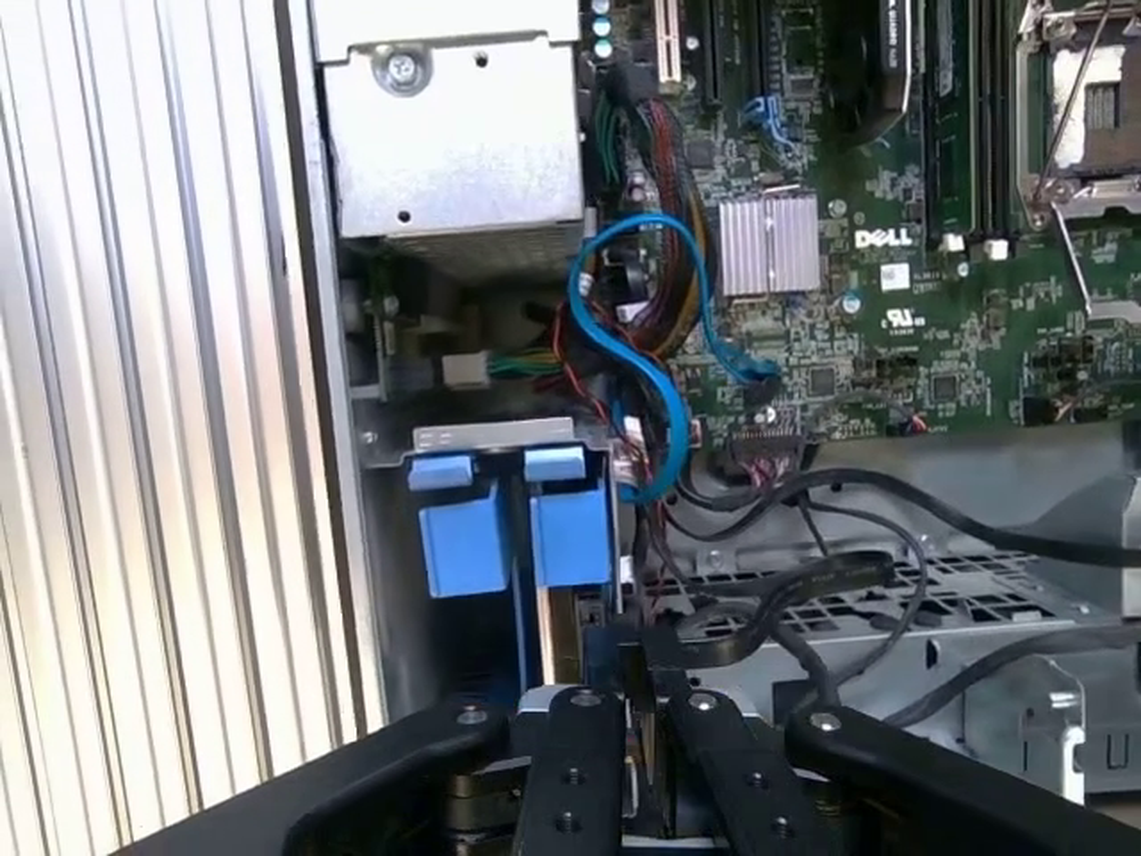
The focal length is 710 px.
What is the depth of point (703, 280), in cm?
22.8
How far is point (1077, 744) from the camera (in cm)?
19.9
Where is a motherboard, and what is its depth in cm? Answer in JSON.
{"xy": [965, 286], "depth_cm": 32.1}
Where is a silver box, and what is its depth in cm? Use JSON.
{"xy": [457, 159], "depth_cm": 17.5}
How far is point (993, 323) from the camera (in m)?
0.32
